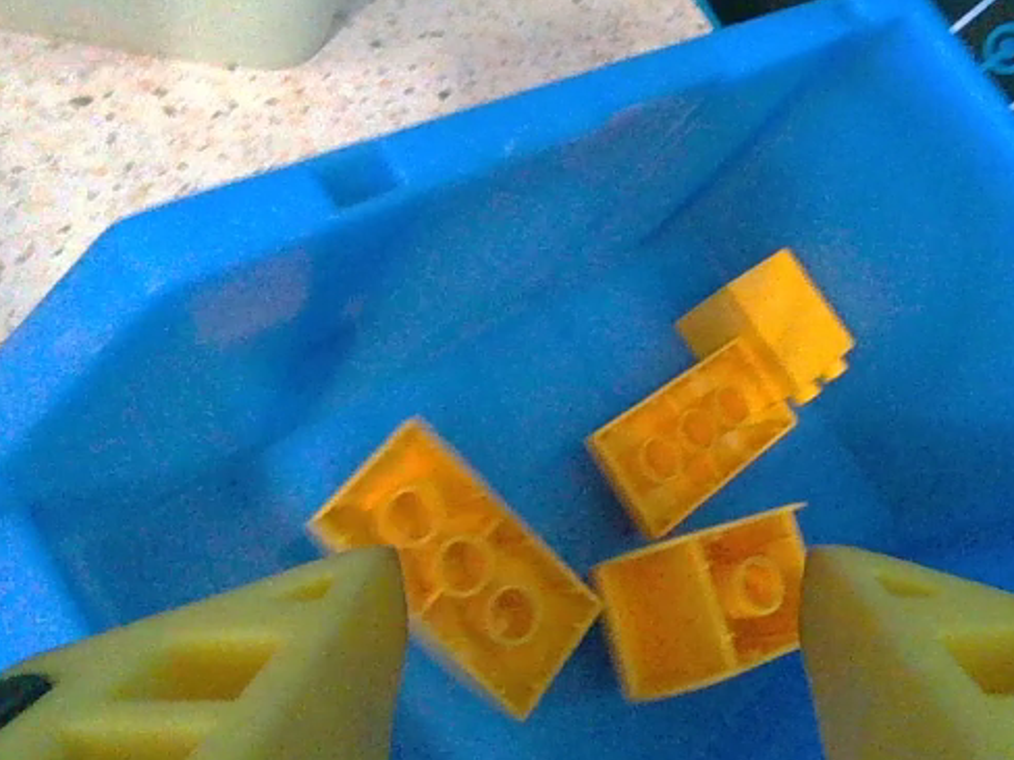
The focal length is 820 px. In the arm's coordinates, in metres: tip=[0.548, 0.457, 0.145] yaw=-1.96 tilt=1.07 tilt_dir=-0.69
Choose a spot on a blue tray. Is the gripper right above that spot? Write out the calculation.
Blue tray: at (1004, 196)
Spot straight below the gripper: (355, 675)
Error right in the picture ≈ 0.128 m
Error up in the picture ≈ 0.111 m
Picture right, in the arm's axes = (cos(yaw), sin(yaw)) = (cos(-1.96), sin(-1.96)) = (-0.379, -0.925)
Picture up, in the arm's axes = (-sin(yaw), cos(yaw)) = (0.925, -0.379)
Move = error right × picture right + error up × picture up = 0.128 × (-0.379, -0.925) + 0.111 × (0.925, -0.379) = (0.054, -0.160) m
Target = tip + move = (0.548, 0.457) + (0.054, -0.160) = (0.602, 0.297) m
Distance to move = √(0.054² + (-0.160)²) = 0.169 m
Lined up (within 0.02 m)? 0.169 ≥ 0.02, so no
